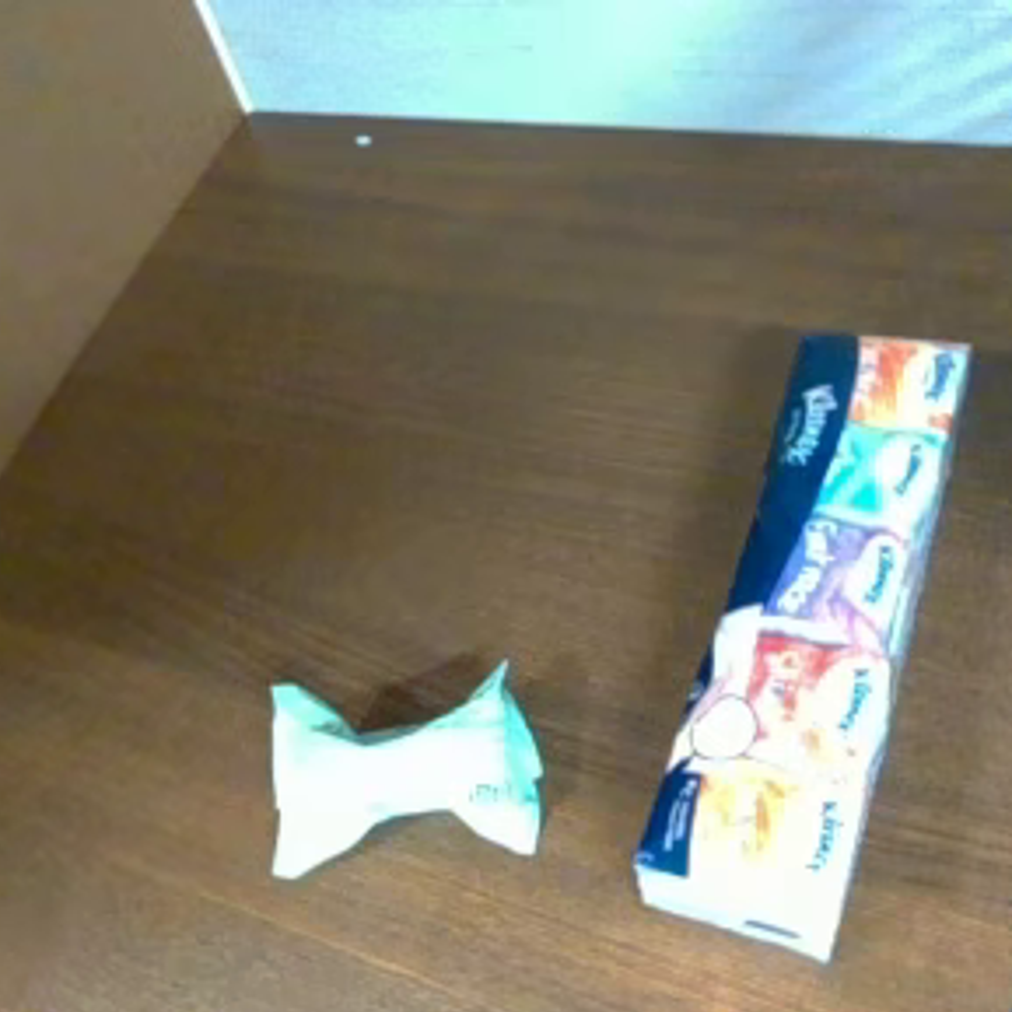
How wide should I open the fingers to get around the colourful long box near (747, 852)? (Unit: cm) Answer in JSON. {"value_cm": 6.7}
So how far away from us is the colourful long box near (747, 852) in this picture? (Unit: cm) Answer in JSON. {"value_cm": 40.6}
